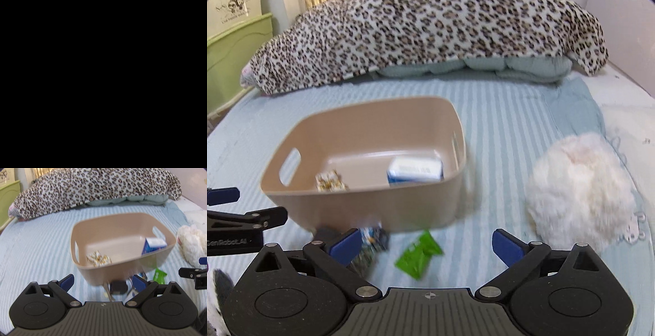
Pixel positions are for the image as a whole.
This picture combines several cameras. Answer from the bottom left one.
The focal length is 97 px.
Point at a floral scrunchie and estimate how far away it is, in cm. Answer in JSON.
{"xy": [98, 258], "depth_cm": 32.5}
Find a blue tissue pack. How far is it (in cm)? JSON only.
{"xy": [152, 245], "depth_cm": 24.6}
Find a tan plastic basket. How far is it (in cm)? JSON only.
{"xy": [123, 270], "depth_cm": 21.8}
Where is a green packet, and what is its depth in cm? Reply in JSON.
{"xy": [159, 276], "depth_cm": 25.9}
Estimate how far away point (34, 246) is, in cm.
39.1
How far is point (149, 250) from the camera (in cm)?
25.4
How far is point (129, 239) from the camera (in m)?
0.402
